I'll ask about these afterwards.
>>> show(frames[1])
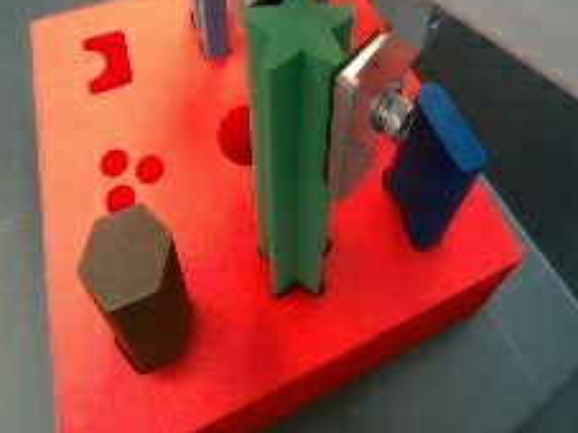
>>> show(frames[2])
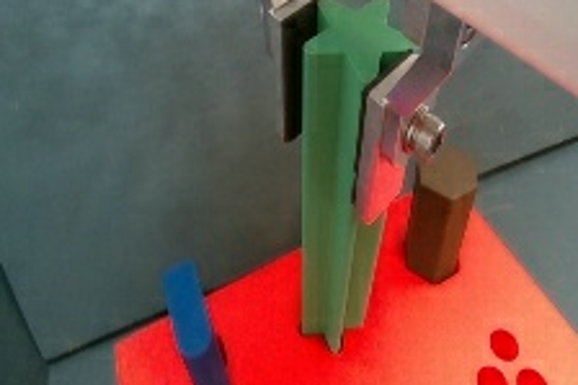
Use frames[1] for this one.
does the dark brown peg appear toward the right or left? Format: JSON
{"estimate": "left"}

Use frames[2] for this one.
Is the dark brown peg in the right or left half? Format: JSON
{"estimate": "right"}

